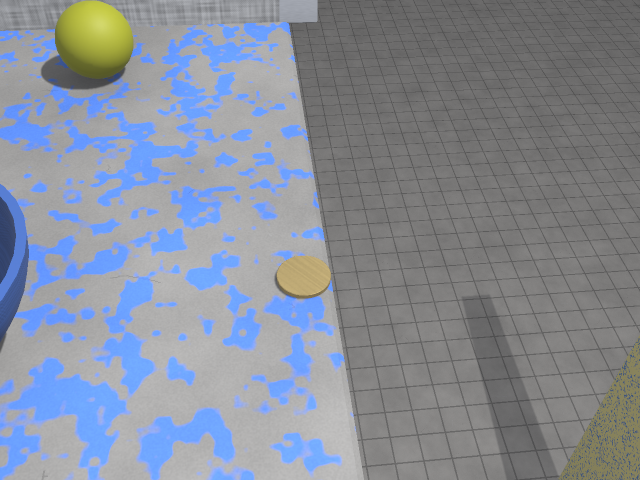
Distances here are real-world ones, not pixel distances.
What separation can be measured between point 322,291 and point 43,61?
20.5 cm

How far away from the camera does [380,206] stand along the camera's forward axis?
1.514 metres

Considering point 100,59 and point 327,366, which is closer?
point 327,366

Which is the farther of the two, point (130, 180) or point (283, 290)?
point (130, 180)

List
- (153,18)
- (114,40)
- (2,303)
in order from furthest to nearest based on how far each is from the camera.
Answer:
1. (153,18)
2. (114,40)
3. (2,303)

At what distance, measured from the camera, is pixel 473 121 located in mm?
1757

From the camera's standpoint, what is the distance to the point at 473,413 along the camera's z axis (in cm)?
114.5

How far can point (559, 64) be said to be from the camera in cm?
197.3

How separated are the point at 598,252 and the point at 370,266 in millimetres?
481

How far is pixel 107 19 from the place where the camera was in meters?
0.309

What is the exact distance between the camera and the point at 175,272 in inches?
9.51

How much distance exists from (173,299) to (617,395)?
0.602m

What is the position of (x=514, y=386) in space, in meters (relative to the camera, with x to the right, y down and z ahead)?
(0.337, 0.254, 1.185)

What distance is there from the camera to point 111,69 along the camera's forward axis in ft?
1.045

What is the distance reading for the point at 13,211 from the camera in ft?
0.678

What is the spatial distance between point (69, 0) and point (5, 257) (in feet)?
1.544

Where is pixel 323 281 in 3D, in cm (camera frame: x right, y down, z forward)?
(0.1, 1.4, 23.7)

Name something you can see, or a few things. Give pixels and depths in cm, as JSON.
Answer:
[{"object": "coin", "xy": [303, 277], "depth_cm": 23.8}]
